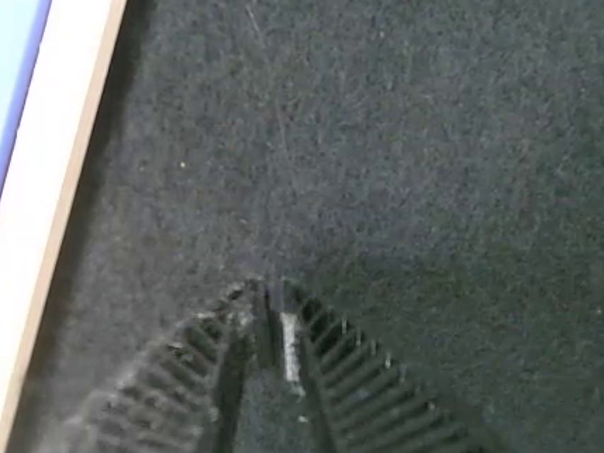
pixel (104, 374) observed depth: 13.9 cm.
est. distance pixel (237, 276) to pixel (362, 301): 2.8 cm.
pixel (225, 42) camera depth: 13.1 cm.
